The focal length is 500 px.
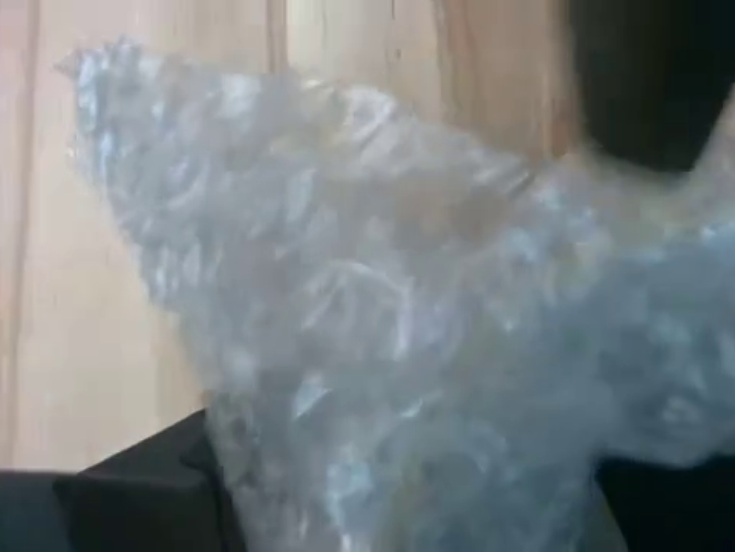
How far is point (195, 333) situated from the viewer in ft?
0.522

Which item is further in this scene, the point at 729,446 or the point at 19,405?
the point at 19,405

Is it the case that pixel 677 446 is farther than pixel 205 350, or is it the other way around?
pixel 205 350

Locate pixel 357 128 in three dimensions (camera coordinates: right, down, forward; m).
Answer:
(-0.003, -0.049, 0.166)

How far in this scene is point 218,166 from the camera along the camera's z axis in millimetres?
159

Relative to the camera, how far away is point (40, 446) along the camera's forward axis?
157mm

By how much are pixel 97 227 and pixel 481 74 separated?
0.136 meters

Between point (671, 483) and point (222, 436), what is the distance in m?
0.064

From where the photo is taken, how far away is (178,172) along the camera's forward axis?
0.522ft

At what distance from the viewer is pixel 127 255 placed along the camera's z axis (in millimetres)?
162

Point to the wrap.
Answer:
(412, 353)

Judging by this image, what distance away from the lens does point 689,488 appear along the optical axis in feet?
0.215

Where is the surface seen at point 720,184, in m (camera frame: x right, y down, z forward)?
(0.128, -0.033, 0.172)

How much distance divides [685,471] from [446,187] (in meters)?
0.115

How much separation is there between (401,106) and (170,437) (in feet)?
0.439

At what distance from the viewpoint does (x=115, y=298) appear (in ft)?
0.527

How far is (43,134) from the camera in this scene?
0.162 m
